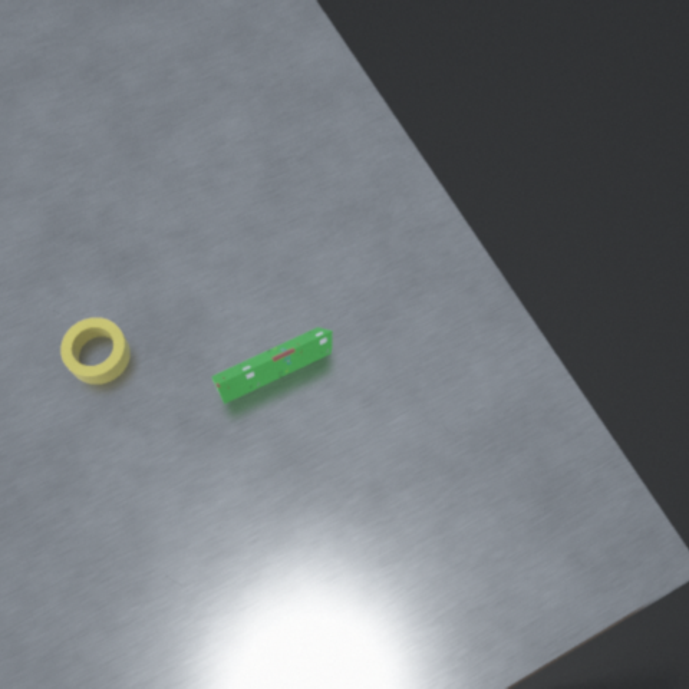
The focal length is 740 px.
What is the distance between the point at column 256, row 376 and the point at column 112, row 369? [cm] 11.0
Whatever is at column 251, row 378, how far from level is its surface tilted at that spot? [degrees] 89
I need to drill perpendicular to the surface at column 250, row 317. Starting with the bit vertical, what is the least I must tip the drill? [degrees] 0
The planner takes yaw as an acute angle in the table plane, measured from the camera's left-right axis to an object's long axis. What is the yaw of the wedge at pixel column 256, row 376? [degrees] 27
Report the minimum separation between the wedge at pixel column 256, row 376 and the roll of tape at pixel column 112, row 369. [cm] 6.6
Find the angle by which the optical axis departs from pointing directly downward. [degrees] 22
